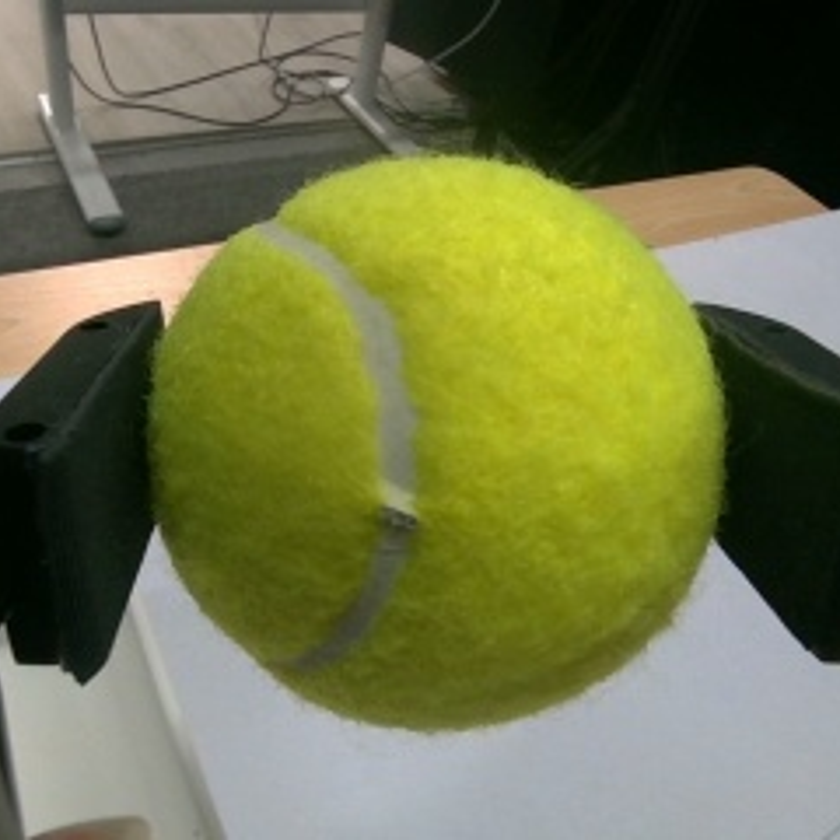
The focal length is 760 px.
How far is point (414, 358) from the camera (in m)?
0.074
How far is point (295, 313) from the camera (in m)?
0.077
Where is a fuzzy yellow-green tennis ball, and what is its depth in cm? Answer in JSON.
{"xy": [439, 411], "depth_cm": 7.3}
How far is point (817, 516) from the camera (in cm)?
8.2
